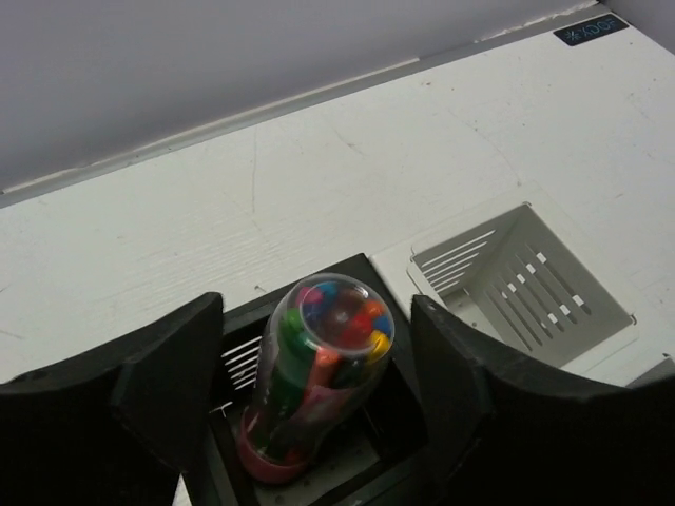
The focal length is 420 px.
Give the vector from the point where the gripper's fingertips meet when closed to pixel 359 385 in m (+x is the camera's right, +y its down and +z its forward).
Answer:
(0.016, 0.029, -0.003)

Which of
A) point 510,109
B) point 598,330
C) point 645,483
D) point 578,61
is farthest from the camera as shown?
point 578,61

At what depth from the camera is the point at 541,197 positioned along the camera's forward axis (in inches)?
8.56

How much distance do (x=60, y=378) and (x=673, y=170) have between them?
1.747ft

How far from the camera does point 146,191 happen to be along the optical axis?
14.45 inches

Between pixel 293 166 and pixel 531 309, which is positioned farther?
pixel 293 166

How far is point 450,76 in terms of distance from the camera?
46.4 cm

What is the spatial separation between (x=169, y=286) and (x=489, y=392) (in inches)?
11.52

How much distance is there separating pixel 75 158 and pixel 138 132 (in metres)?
0.064

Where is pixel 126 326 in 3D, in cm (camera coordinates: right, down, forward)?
(-15.1, 5.2, 30.6)

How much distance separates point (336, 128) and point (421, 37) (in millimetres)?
174

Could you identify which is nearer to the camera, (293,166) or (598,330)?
(598,330)

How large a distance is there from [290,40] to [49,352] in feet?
1.119

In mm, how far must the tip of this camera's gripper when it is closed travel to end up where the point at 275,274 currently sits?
187

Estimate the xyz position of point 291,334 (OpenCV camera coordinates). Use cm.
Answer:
(-1.3, 2.7, 14.2)

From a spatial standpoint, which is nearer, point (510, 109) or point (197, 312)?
point (197, 312)

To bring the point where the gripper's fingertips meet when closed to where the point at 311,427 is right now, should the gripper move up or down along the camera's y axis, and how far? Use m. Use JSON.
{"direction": "down", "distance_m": 0.049}

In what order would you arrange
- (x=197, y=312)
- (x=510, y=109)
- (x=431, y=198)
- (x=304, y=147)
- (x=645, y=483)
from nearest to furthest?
(x=645, y=483), (x=197, y=312), (x=431, y=198), (x=304, y=147), (x=510, y=109)

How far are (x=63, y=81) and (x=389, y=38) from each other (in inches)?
12.83

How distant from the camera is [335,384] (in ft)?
0.467

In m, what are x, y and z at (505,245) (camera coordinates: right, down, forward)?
(0.104, -0.007, 0.243)

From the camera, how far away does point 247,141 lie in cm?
40.2

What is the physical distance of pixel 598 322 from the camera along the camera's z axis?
203 millimetres

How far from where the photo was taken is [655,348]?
0.180m

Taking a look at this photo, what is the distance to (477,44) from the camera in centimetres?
50.2

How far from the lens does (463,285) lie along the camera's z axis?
0.974 feet

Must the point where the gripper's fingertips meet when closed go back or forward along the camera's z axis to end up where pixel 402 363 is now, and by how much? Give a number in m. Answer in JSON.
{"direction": "forward", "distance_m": 0.023}
